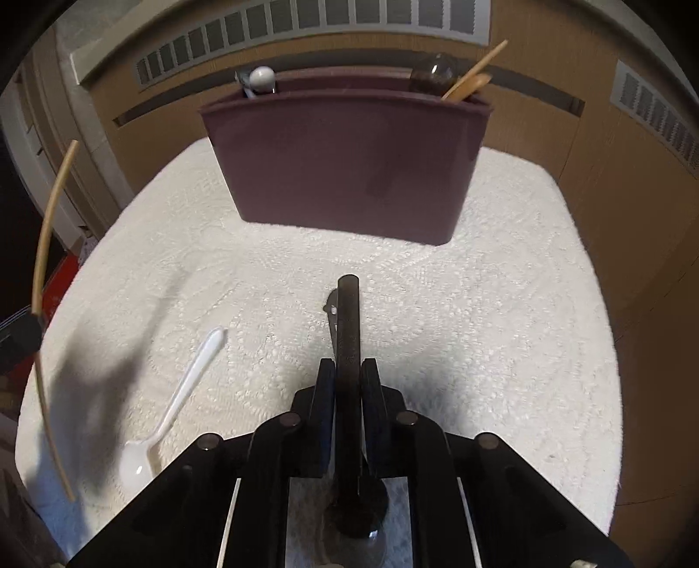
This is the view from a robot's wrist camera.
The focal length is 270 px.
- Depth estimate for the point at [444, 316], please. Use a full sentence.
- Seen from the camera, the point at [444, 316] lies at a depth of 15 cm.
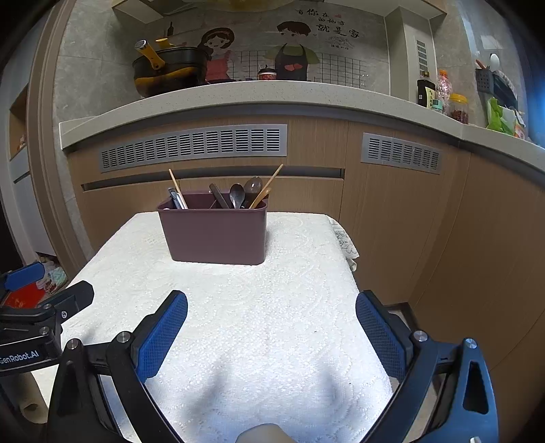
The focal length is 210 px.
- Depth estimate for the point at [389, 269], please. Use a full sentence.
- Seen from the camera, the point at [389, 269] lies at a depth of 64 cm.
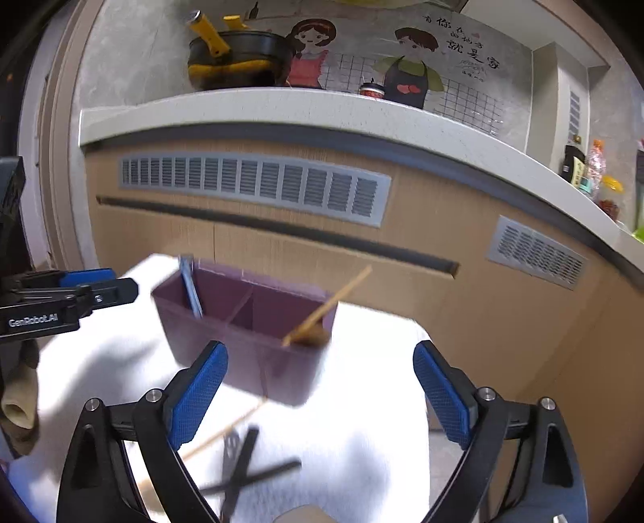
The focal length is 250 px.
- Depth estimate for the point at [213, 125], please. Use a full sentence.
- Seen from the camera, the point at [213, 125] lies at a depth of 33 cm.
